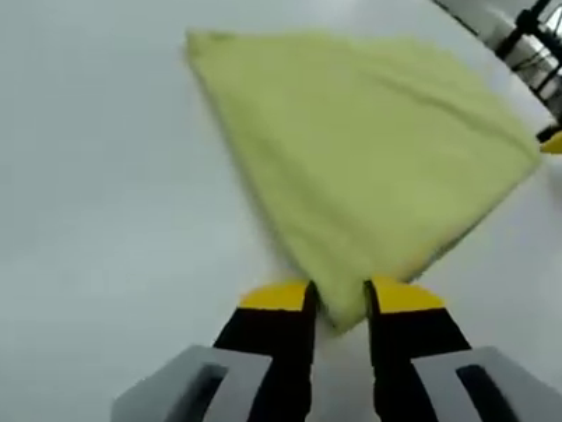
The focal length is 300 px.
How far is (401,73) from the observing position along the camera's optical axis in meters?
0.245

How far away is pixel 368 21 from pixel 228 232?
333 mm

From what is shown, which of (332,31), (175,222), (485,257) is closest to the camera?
(175,222)

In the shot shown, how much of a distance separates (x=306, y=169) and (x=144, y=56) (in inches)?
5.62

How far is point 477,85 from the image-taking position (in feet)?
0.993

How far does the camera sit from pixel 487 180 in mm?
203

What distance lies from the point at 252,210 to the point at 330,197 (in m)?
0.042

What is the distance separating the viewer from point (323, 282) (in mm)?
130

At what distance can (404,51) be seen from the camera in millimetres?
283

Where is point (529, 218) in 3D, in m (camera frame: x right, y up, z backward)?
(0.221, -0.019, -0.202)

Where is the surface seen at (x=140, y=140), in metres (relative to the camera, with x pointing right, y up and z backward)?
(-0.078, 0.034, -0.146)

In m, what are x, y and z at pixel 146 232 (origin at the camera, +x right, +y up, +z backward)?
(-0.061, -0.012, -0.125)

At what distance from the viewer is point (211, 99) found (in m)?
0.172

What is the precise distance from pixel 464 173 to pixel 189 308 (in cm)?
21.0

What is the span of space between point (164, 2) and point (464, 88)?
347 mm

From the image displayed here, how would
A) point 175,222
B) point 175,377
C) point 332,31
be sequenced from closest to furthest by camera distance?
1. point 175,377
2. point 175,222
3. point 332,31

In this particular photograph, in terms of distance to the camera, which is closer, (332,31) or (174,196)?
(174,196)

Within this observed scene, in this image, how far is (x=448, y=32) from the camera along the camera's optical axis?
0.416m

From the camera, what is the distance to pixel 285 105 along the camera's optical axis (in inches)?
7.14

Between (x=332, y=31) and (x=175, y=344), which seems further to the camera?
(x=332, y=31)

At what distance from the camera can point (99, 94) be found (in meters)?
0.151

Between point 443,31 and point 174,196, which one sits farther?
point 443,31

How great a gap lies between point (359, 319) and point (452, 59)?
386 millimetres
